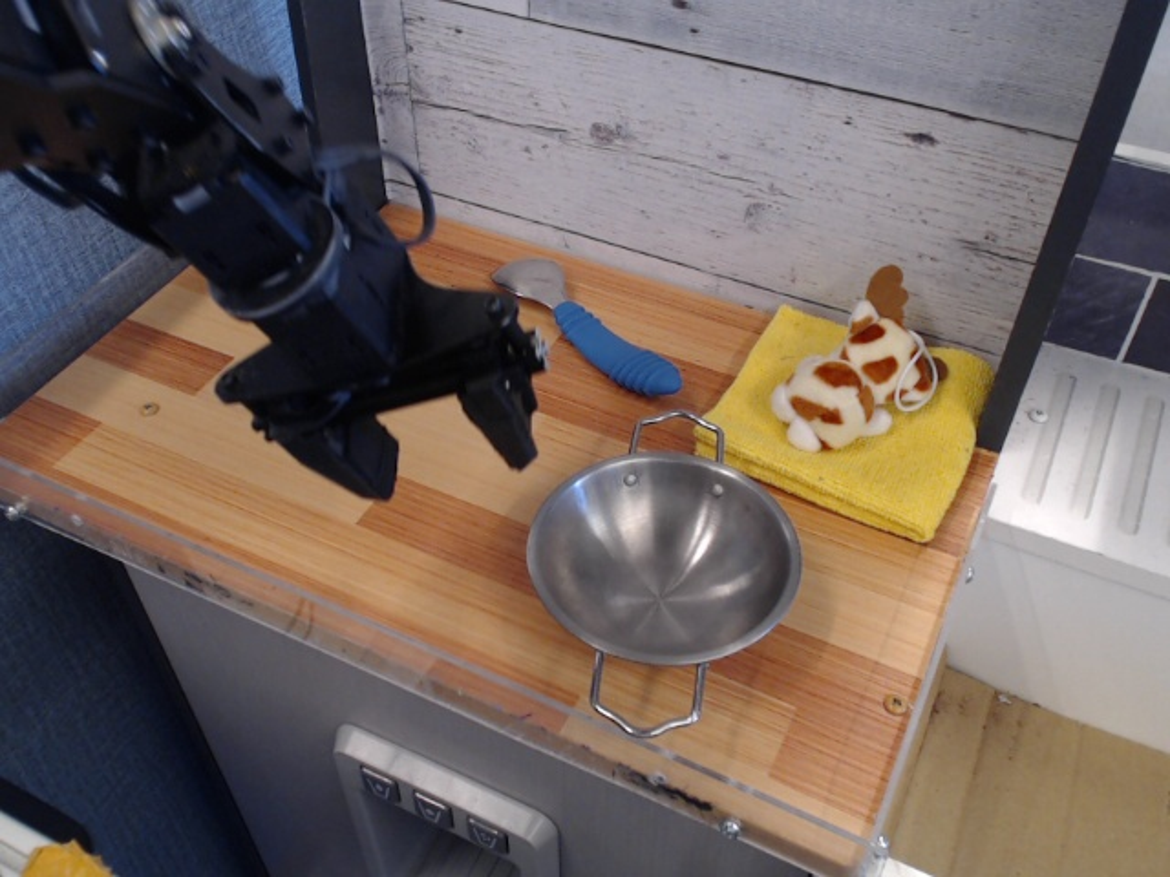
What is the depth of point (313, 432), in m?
0.351
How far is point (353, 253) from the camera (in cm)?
31.7
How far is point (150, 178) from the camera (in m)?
0.279
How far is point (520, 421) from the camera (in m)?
0.348
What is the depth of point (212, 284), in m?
0.292
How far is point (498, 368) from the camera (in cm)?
33.4
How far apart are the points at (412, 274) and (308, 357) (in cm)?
4.4
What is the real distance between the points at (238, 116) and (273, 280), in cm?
4.9
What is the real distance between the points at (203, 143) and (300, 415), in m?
0.101
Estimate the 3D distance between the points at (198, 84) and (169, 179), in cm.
3.6
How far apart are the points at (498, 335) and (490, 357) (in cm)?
1.1
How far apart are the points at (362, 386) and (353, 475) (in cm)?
5.2
